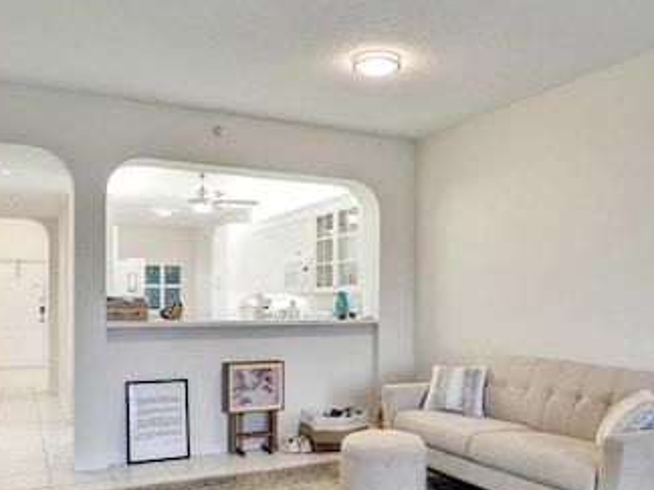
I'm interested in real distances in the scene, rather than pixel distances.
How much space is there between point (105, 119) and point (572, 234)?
3.26m

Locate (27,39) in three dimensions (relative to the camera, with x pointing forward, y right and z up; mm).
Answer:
(3530, -1617, 1092)

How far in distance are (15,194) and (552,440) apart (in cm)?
601

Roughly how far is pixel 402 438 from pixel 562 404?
102 centimetres

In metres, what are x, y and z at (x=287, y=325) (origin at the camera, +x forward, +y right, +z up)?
(5.10, -0.32, -0.68)

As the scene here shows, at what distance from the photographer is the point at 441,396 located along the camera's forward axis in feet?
13.7

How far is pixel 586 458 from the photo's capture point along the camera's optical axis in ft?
9.42

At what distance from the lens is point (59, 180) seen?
235 inches

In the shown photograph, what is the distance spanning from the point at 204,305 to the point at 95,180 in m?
6.82

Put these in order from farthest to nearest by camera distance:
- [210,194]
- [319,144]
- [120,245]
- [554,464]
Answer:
[120,245], [210,194], [319,144], [554,464]

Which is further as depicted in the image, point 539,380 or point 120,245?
point 120,245

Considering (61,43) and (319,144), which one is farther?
(319,144)

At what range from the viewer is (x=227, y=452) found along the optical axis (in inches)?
185

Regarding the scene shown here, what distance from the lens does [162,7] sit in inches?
124

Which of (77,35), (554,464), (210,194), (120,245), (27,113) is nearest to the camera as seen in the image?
(554,464)

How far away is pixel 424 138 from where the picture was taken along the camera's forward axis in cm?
558

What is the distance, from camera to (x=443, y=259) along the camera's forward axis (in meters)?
5.24

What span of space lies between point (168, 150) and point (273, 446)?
2.38 meters

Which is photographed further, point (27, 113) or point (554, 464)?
point (27, 113)

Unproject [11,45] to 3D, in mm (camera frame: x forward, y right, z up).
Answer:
(3611, -1745, 1085)

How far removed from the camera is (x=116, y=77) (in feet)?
13.5

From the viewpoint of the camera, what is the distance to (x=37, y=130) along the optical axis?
4259mm

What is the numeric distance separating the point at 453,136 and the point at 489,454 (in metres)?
2.81
